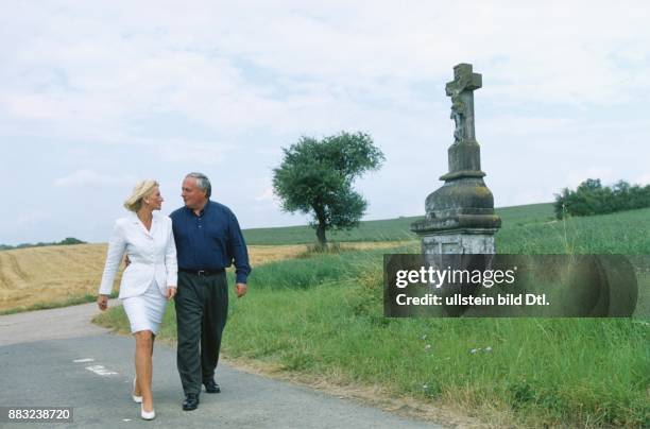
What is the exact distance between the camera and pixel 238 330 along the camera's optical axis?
9648mm

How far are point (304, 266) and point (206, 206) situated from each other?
43.5 feet

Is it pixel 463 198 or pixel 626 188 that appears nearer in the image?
pixel 463 198

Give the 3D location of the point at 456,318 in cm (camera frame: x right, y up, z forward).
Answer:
(159, -125, 780)

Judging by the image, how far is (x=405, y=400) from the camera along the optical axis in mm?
5492

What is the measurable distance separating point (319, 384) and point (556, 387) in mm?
2321

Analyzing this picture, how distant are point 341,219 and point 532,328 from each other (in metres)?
43.1

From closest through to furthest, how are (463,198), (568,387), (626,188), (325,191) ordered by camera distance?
(568,387) → (463,198) → (325,191) → (626,188)

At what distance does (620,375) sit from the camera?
5035 millimetres

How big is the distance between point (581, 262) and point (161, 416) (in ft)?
17.3

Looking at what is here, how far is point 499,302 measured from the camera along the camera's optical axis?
26.8 ft

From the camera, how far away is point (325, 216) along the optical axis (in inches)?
1972

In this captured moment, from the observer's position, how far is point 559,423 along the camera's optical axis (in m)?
4.64

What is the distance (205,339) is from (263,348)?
2.02 meters

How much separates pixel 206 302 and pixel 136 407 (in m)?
1.10

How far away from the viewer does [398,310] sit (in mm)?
8734

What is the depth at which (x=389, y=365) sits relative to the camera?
6.31 meters

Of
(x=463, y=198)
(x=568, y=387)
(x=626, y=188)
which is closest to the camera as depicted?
(x=568, y=387)

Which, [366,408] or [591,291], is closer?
[366,408]

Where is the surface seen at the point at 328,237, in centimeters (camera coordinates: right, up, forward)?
(38, -230, 6494)

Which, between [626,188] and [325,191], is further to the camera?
[626,188]

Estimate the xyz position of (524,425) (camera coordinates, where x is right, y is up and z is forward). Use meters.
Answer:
(1.42, -1.51, 4.61)

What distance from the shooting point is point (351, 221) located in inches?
1966
